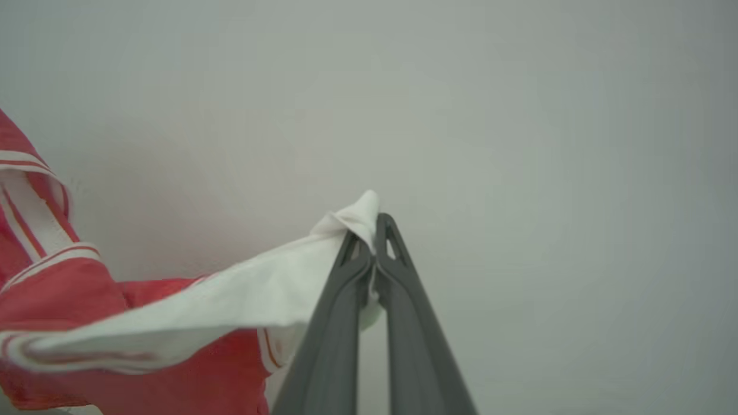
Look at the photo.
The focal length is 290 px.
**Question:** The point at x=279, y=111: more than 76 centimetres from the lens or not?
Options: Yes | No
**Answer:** No

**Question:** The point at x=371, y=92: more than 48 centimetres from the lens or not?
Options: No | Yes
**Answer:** No

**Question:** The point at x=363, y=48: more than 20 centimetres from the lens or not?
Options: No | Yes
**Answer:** Yes

